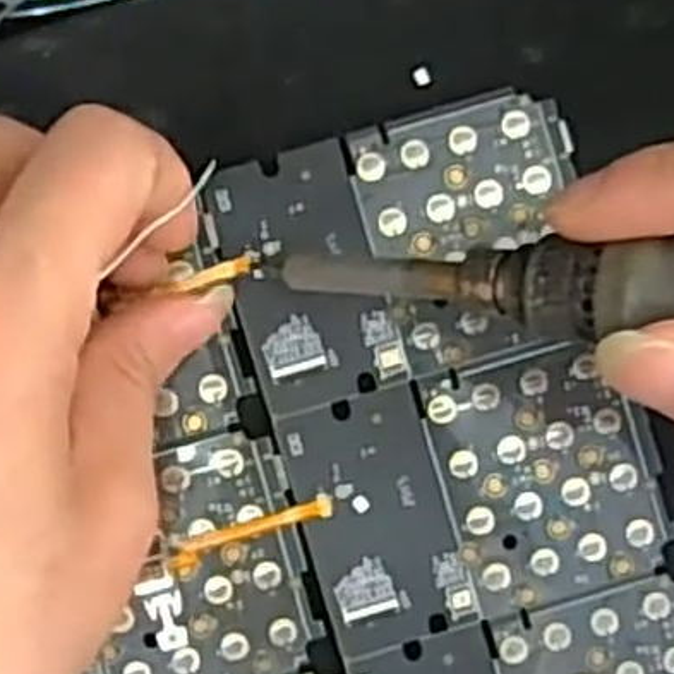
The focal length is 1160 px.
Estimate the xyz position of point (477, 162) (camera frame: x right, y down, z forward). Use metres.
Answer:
(0.031, -0.039, 0.259)

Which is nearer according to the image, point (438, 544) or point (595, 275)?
point (595, 275)

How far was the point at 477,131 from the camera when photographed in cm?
25.9

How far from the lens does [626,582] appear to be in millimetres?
258

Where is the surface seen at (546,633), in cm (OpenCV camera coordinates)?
(4.7, 6.6, 25.7)

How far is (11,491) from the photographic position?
18.6cm

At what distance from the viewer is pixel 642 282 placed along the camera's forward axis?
0.194 meters

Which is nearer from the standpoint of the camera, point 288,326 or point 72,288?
point 72,288

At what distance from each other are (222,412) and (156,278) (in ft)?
0.107

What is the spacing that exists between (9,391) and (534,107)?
0.136 metres

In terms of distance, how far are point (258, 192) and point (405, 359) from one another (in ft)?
0.161

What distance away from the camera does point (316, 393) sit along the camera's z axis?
25.6 cm

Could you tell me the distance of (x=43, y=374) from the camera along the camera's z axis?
0.621 ft

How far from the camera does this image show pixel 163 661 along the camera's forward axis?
25.1 centimetres

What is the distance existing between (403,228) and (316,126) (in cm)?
3.0

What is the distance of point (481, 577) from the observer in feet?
0.841

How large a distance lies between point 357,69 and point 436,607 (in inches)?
4.78

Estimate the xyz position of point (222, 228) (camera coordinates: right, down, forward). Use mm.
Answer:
(-25, -24, 255)

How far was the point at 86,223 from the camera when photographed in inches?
7.67

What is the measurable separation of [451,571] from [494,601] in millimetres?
12

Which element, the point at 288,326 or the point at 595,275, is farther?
the point at 288,326
